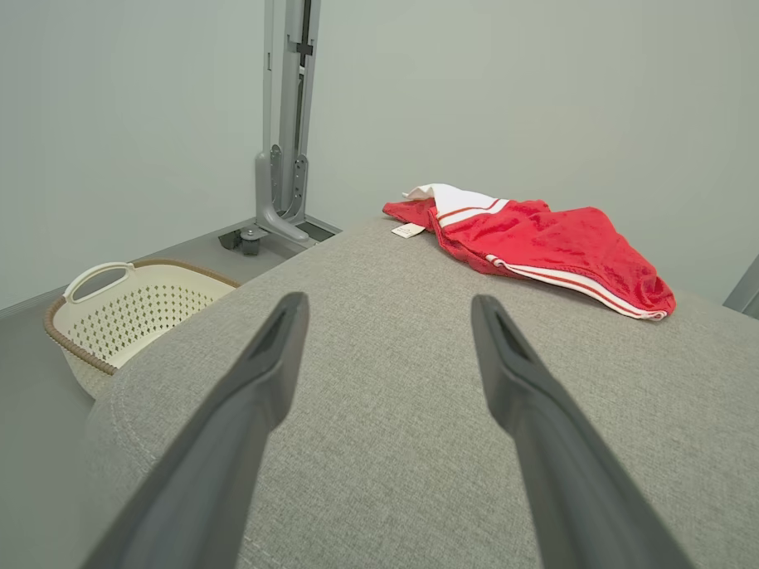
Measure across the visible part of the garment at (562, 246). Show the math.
Actual size ≈ 28.2 cm
Edges: (406, 200), (657, 275)
Size in the image = √((657 - 406)² + (275 - 200)²) = 262 px
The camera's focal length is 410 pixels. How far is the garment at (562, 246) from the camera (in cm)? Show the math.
Distance from the camera = focal length × actual size / size in the image = 410 × 28.2 / 262 = 44.1 cm
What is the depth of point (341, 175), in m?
1.036
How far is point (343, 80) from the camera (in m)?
0.932
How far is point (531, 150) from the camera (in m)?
0.782
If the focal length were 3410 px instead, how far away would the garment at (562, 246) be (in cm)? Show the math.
Distance from the camera = focal length × actual size / size in the image = 3410 × 28.2 / 262 = 367.0 cm
